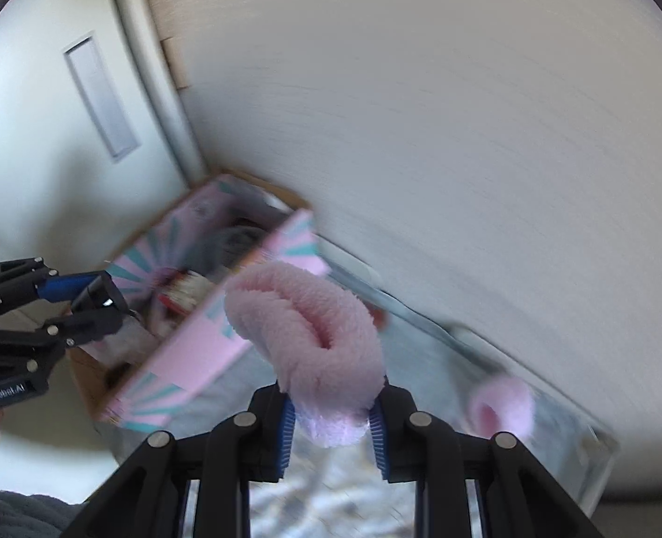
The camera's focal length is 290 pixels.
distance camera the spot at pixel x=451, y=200 18.6cm
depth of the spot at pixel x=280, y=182 32.5cm
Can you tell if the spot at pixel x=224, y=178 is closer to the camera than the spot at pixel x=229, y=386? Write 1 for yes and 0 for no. 0
